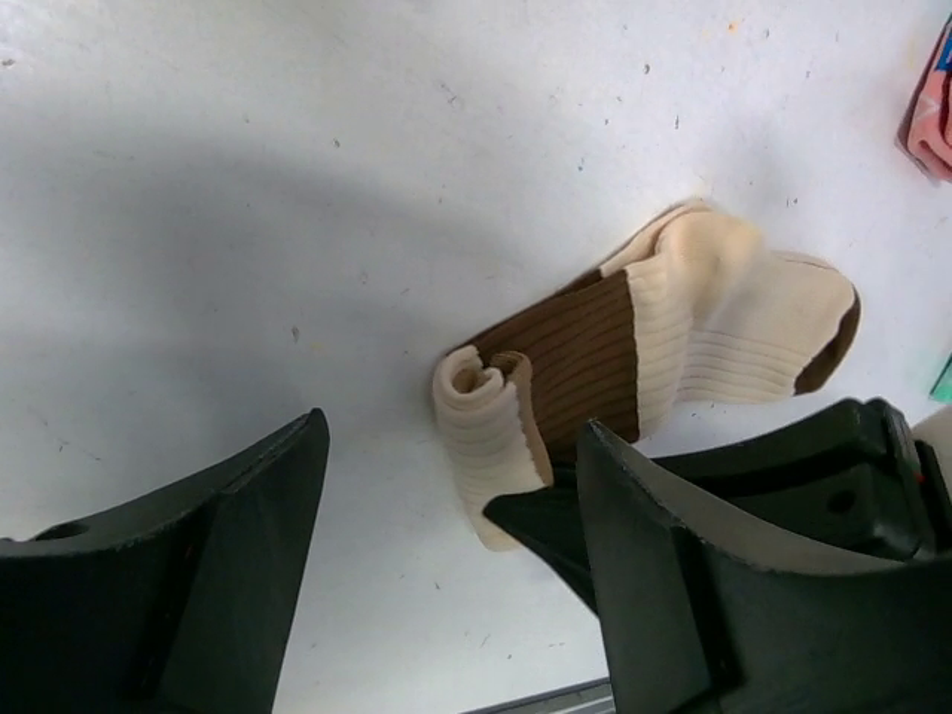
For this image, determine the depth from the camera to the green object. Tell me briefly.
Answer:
Somewhere near 488 mm.
